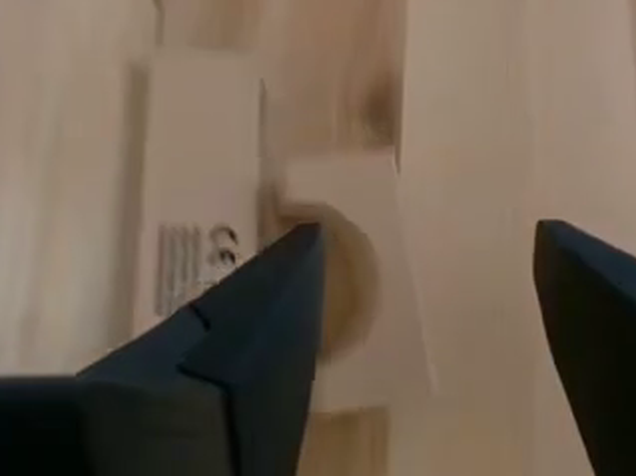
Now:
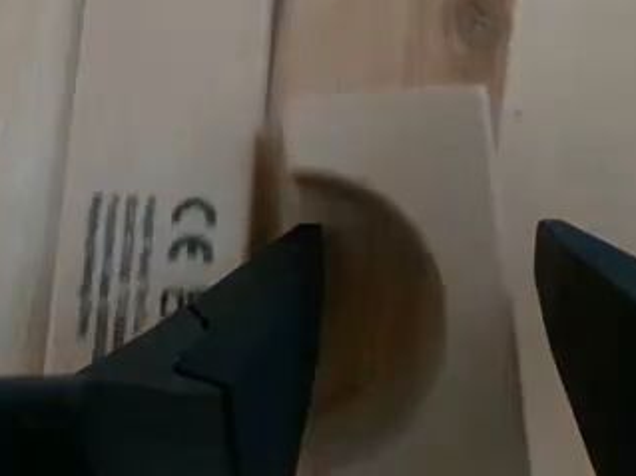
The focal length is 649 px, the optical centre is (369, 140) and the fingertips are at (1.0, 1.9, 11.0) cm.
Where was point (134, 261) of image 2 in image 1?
[189, 268]
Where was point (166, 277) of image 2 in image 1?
[209, 276]
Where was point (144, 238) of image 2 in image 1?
[194, 252]
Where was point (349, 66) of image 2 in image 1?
[305, 145]
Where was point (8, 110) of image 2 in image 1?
[87, 180]
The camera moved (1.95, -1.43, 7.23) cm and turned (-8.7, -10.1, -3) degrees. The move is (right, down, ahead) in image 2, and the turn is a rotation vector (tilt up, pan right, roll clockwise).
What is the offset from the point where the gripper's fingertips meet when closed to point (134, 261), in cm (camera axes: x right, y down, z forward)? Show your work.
In image 1: (189, 268)
Lens distortion: small
Corrected for the turn = (189, 268) rotated by (8.7, 10.1, 3) degrees = (306, 159)
Disparity in x = 306 - 134 = 172 px
Pixels from centre = 306 - 369 = -63 px
Depth = (focal length * move right - pixels from centre * move ahead) / disparity = (649 * 1.95 - (-63) * 7.23) / 172 = (1265.55 - (-455.49)) / 172 = 1721.04 / 172 = 10.0 cm
Right of the camera = (x - centre x) * depth / focal length = (134 - 369) * 10.0 / 649 = -3.6 cm
Down from the camera = (y - centre y) * depth / focal length = (261 - 140) * 10.0 / 649 = 1.9 cm
From the fingertips = (right, down, depth) - fingertips = (-3.6, 1.9, 10.0) - (1.0, 1.9, 11.0) = (-4.6, 0.0, -1.0) cm
Would the fingertips close on that exact spot? maybe
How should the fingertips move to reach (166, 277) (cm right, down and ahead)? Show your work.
In image 1: (209, 276)
Lens distortion: small
Corrected for the turn = (209, 276) rotated by (8.7, 10.1, 3) degrees = (324, 168)
Disparity in x = 324 - 166 = 158 px
Pixels from centre = 324 - 369 = -45 px
Depth = (focal length * move right - pixels from centre * move ahead) / disparity = (649 * 1.95 - (-45) * 7.23) / 158 = (1265.55 - (-325.35)) / 158 = 1590.9 / 158 = 10.1 cm
Right of the camera = (x - centre x) * depth / focal length = (166 - 369) * 10.1 / 649 = -3.2 cm
Down from the camera = (y - centre y) * depth / focal length = (277 - 140) * 10.1 / 649 = 2.1 cm
From the fingertips = (right, down, depth) - fingertips = (-3.2, 2.1, 10.1) - (1.0, 1.9, 11.0) = (-4.2, 0.2, -0.9) cm
Would the fingertips close on that exact spot? maybe
